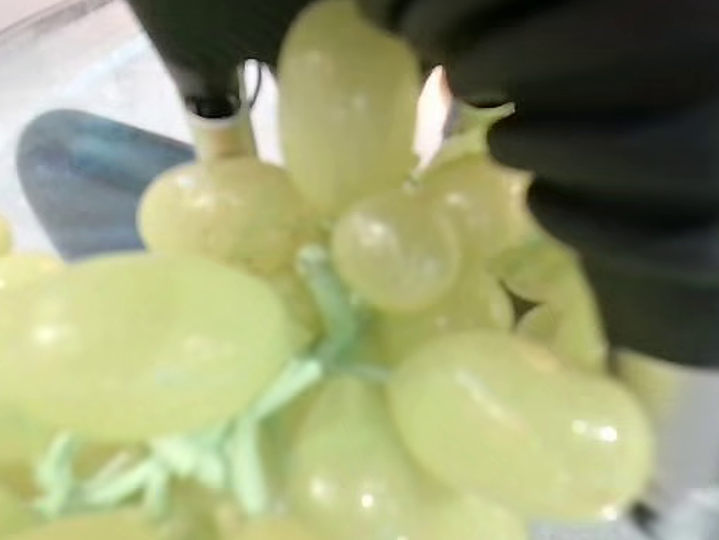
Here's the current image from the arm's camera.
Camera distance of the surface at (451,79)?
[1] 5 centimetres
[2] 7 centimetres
2
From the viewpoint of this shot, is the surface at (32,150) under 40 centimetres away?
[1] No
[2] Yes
2
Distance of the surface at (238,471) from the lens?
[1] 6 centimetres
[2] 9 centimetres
2
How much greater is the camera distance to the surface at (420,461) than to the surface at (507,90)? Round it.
3 centimetres
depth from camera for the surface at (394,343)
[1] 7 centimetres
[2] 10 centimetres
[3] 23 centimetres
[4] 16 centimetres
2
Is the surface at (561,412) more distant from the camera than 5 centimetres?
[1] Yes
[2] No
1
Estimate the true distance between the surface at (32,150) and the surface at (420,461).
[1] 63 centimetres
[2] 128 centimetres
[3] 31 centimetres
3
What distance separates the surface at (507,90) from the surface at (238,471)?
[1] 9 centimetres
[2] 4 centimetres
1
